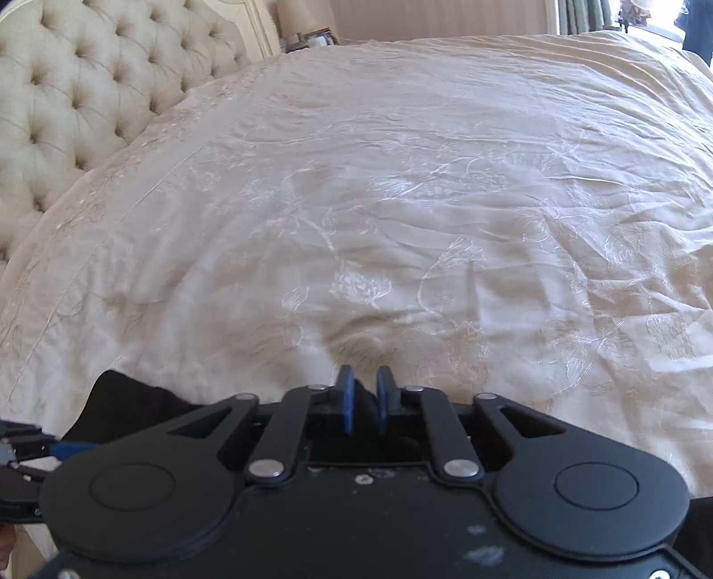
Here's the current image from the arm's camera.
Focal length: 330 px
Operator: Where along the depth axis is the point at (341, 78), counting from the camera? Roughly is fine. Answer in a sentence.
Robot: The estimated depth of the point at (341, 78) from the camera is 782 mm.
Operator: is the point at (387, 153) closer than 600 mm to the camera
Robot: yes
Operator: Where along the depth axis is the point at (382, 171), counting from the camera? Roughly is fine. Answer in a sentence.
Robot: The image puts the point at (382, 171) at a depth of 411 mm.
